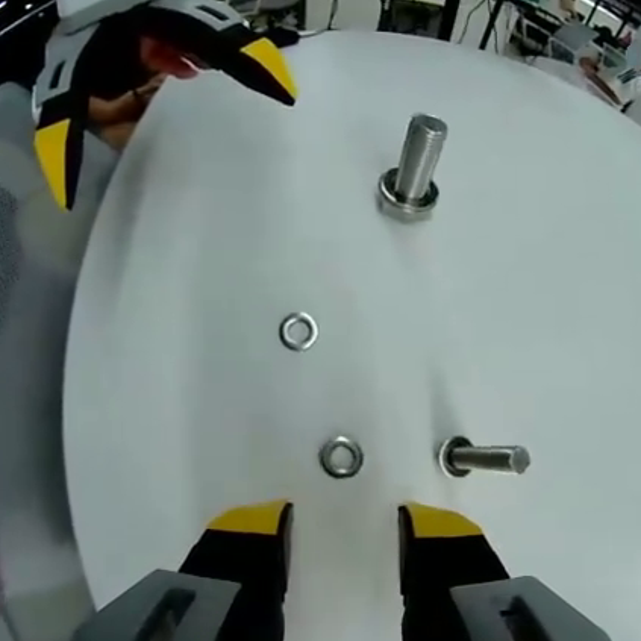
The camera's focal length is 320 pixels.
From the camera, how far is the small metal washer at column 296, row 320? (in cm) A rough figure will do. 16 centimeters
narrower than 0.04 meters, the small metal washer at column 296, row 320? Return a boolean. true
